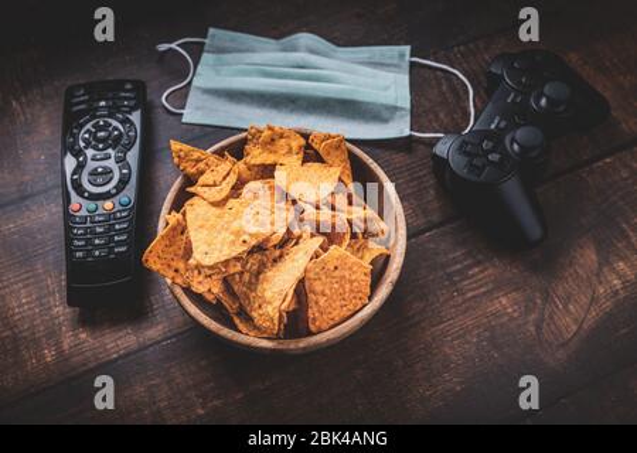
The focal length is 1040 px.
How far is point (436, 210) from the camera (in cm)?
79.9
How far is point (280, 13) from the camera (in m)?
0.881
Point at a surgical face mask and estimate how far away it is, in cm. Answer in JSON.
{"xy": [302, 85], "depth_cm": 85.2}
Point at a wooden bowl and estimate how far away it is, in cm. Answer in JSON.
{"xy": [322, 339], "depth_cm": 68.0}
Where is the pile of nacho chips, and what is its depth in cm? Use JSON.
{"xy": [273, 234], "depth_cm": 69.7}
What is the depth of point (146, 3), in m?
0.877
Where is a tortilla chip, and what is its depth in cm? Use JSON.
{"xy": [272, 282], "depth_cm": 69.0}
